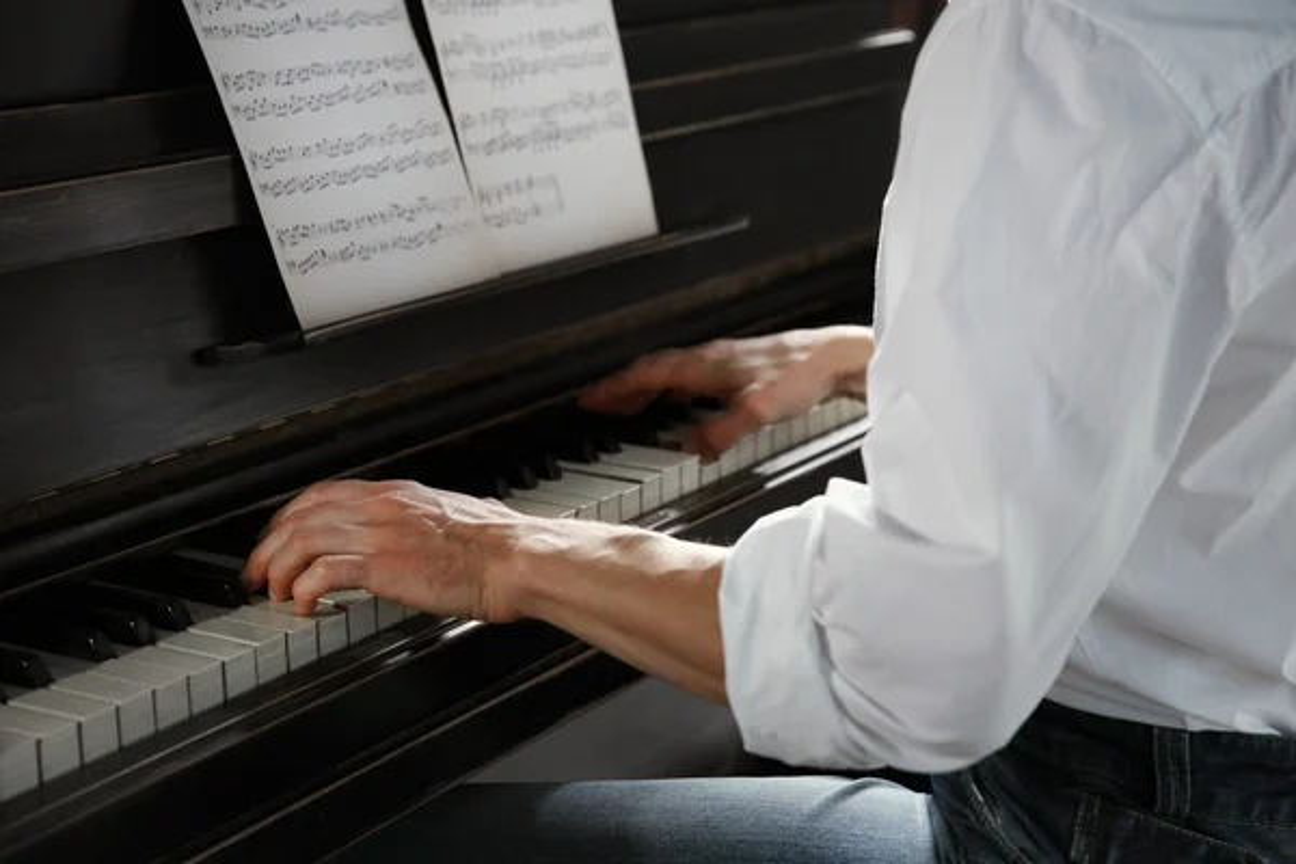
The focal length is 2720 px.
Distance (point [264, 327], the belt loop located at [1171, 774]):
0.64 m
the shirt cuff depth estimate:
1.39 m
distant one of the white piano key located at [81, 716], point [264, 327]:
point [264, 327]
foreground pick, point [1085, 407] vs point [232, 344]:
point [1085, 407]
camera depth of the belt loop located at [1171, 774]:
1.44 m
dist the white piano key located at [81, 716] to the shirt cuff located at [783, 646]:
0.36 m
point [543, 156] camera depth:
1.91 m
